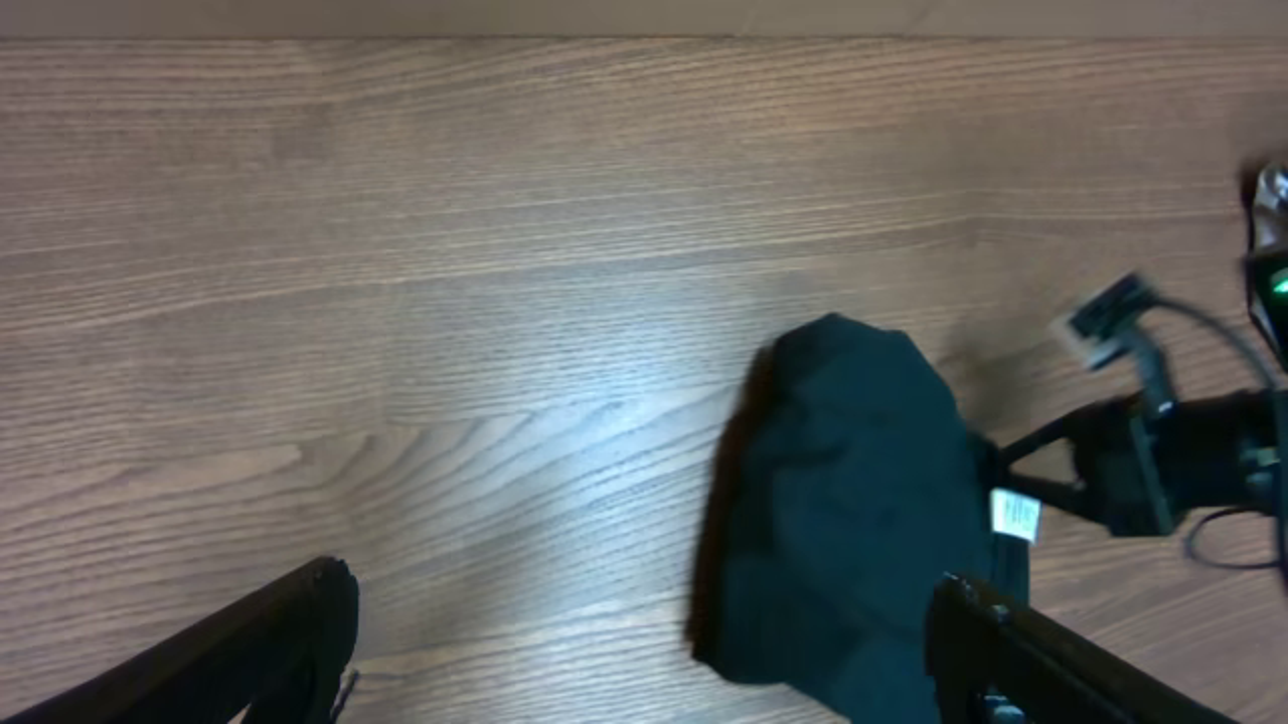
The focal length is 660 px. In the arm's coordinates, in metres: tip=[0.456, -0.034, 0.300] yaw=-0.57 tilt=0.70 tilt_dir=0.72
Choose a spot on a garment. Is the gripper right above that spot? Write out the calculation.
Garment: pixel (856, 501)
Going straight down, the gripper lands at: (523, 523)
Error right in the image ~ 0.187 m
Error up in the image ~ 0.014 m
Image right, in the arm's axes = (cos(yaw), sin(yaw)) = (cos(-0.57), sin(-0.57)) = (0.842, -0.540)
Image up, in the arm's axes = (-sin(yaw), cos(yaw)) = (0.540, 0.842)
Move = error right * image right + error up * image up = 0.187 * (0.842, -0.540) + 0.014 * (0.540, 0.842) = (0.165, -0.089) m
Target = tip + move = (0.456, -0.034) + (0.165, -0.089) = (0.621, -0.123) m
Length of the move = sqrt(0.165**2 + (-0.089)**2) = 0.187 m
Lined up (within 0.02 m)? 0.187 >= 0.02, so no
